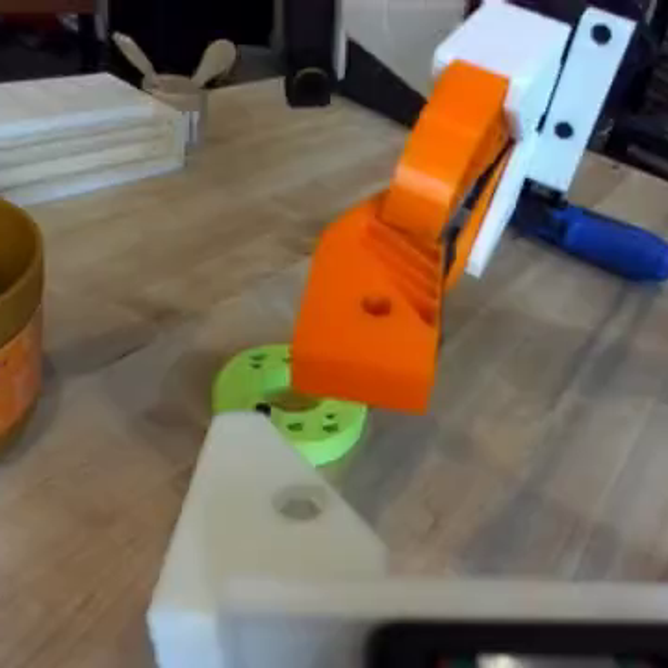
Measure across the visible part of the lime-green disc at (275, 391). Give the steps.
Actual size ≈ 9.0 cm
Edge pixels: (225, 365), (359, 436)
Size in pixels = √((359 − 225)² + (436 − 365)²) = 152 px
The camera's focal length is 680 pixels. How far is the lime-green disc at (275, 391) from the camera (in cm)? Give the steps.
Depth = focal length × actual size ÷ size in pixels = 680 × 9.0 ÷ 152 = 40.3 cm
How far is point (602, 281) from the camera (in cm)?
63.8
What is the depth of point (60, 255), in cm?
48.9
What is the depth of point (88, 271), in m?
0.48
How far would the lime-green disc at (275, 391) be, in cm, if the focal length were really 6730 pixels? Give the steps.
Depth = focal length × actual size ÷ size in pixels = 6730 × 9.0 ÷ 152 = 398.5 cm
